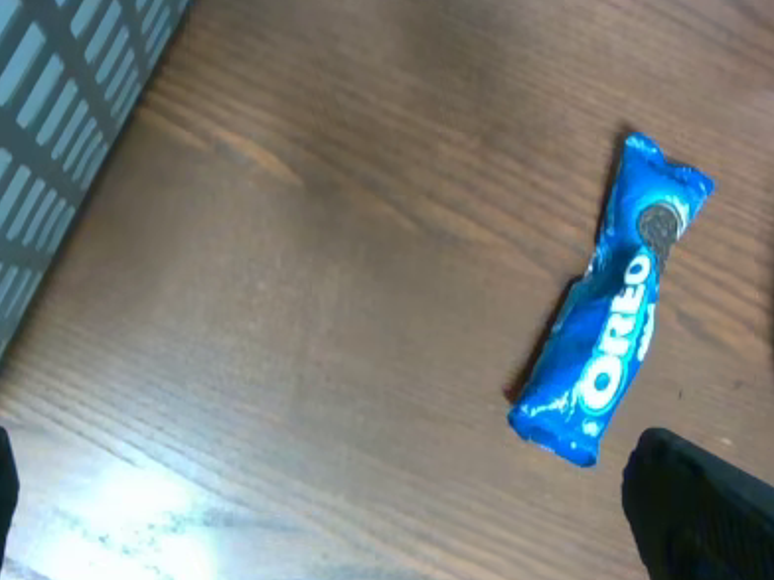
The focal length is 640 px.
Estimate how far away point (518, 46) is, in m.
0.408
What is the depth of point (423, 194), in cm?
38.8
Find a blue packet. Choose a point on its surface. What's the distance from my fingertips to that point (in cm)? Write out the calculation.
Where the fingertips would meet: at (309, 463), depth ≈ 9.5 cm
Blue packet: at (603, 326), depth ≈ 34.4 cm
Ahead = object depth - fingertip depth = 34.4 - 9.5 = 24.9 cm
Right of the fingertips ≈ 15.6 cm
Down from the fingertips ≈ 1.5 cm
Distance = √(ahead² + right² + down²) = √(24.9² + 15.6² + 1.5²) = 29.4 cm
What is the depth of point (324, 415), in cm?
36.2
